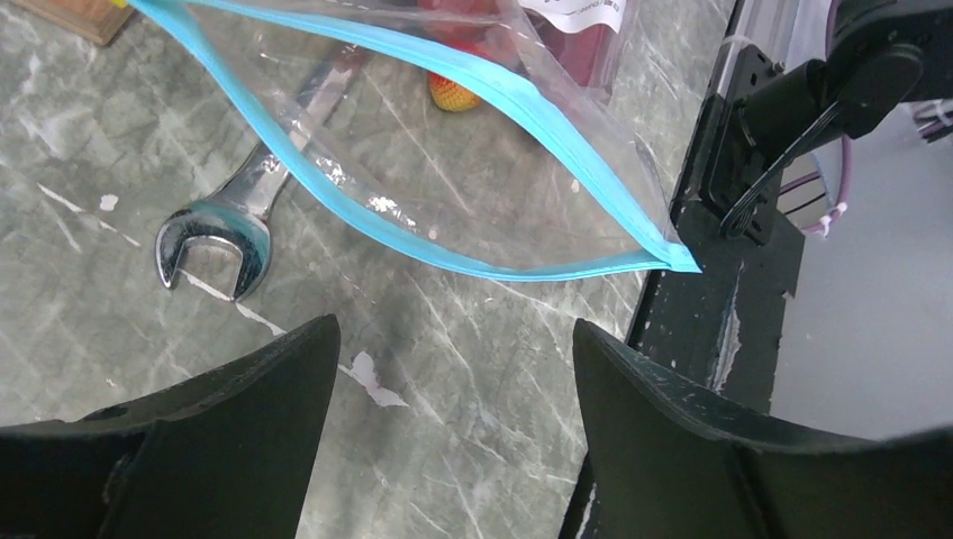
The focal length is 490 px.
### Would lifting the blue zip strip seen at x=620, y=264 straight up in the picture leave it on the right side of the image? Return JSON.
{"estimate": "yes"}

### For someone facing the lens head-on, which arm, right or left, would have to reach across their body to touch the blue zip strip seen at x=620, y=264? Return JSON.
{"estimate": "right"}

